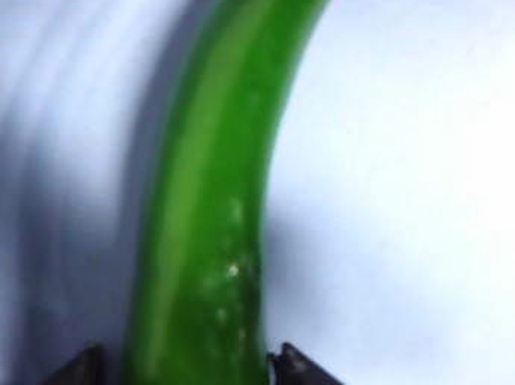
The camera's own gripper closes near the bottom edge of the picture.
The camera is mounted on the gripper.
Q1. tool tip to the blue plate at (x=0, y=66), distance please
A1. The blue plate at (x=0, y=66) sits 66 mm from the gripper's fingertips.

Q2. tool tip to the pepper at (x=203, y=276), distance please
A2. The pepper at (x=203, y=276) sits 28 mm from the gripper's fingertips.

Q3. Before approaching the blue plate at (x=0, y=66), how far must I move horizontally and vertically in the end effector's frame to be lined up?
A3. Aligning the claw with the blue plate at (x=0, y=66) in the gripper frame takes 33 mm to the left and 57 mm up.

